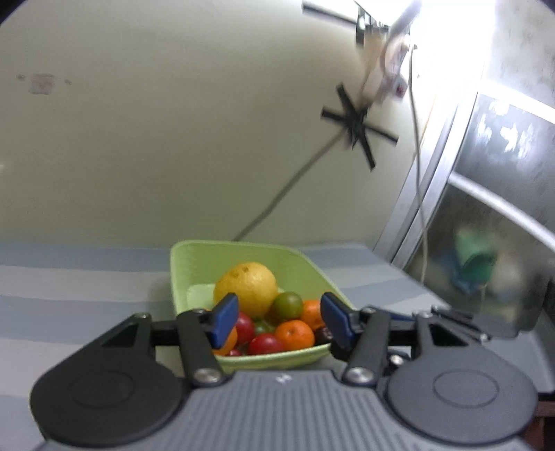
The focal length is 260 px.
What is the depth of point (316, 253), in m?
0.496
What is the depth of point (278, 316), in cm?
23.9
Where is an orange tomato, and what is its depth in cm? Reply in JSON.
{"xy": [295, 334], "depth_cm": 21.8}
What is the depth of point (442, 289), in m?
0.583
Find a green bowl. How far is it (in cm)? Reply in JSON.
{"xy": [199, 263], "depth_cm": 29.3}
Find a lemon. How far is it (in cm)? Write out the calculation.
Location: (251, 281)
Edges: (222, 276), (274, 298)
Apparent size = √((274 − 222)² + (298 − 276)²) = 56 px
Actual size ≈ 5.5 cm
Depth = focal length × actual size ÷ apparent size = 260 × 5.5 ÷ 56 = 25.5 cm
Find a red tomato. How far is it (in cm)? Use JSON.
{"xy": [264, 343], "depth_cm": 19.2}
